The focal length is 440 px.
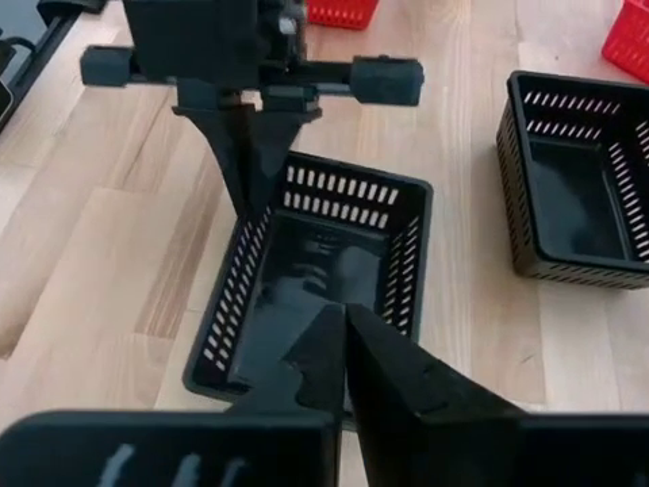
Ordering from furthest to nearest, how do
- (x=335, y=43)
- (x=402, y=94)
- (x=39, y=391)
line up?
(x=335, y=43), (x=39, y=391), (x=402, y=94)

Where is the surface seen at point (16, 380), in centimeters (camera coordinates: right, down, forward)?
(-18.0, 8.0, 24.4)

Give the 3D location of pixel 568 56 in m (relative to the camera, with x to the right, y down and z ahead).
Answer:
(0.233, -0.179, 0.431)

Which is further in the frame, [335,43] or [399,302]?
[335,43]

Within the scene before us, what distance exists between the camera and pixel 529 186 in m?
0.282

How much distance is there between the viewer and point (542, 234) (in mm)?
263

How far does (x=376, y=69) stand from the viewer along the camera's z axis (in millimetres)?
202

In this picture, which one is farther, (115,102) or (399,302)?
(115,102)

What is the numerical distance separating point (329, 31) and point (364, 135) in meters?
0.128

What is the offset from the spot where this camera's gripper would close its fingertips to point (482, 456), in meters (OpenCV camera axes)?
(0.010, 0.001, -0.067)

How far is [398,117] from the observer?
37.2 centimetres

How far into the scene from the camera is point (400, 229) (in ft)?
0.979

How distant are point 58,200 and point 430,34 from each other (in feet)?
1.178

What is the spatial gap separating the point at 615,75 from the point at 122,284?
0.468m

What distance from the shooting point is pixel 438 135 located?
1.203 feet

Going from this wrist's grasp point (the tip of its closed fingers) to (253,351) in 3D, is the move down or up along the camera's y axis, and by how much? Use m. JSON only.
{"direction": "down", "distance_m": 0.047}

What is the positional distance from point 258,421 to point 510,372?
28.1 cm

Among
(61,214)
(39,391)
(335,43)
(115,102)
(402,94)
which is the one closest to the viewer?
(402,94)

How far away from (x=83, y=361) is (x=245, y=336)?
97 mm

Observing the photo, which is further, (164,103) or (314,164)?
(164,103)

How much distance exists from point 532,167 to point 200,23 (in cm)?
21.8

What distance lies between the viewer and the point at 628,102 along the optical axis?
1.086 ft

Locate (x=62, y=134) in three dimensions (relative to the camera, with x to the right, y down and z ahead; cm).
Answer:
(-20.4, -8.5, 32.9)

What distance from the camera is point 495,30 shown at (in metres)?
0.439

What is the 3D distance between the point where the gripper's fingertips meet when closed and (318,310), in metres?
0.177

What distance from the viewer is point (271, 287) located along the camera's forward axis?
0.943 feet

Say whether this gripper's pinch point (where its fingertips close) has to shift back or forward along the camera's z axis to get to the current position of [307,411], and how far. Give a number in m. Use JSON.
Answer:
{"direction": "back", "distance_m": 0.054}
